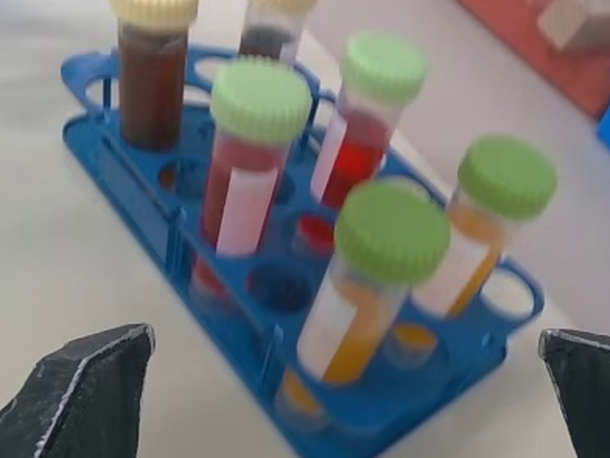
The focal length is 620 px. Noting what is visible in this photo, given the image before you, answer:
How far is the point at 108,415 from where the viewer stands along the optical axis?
7.7 cm

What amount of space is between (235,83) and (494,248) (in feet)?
0.374

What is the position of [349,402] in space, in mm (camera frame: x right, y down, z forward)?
(17, 65, 225)

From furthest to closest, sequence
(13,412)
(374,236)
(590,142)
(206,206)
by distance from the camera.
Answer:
1. (590,142)
2. (206,206)
3. (374,236)
4. (13,412)

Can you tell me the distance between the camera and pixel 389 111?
10.17 inches

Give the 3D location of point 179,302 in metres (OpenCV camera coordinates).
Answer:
(-0.061, 0.036, 0.297)

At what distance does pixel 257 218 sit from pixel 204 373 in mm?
80

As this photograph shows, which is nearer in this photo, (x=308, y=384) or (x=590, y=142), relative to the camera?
(x=308, y=384)

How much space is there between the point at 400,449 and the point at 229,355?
0.089m

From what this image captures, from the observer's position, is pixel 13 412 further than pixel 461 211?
No

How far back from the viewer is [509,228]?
9.03 inches

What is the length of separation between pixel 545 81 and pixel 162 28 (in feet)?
1.391

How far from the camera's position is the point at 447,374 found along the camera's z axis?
0.804 ft

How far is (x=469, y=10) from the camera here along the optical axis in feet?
2.024

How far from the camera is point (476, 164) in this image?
0.221 m

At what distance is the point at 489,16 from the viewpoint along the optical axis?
59.4cm

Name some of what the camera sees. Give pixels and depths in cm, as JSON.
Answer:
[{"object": "tubes", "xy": [364, 271], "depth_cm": 18.8}]

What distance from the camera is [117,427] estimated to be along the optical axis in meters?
0.081
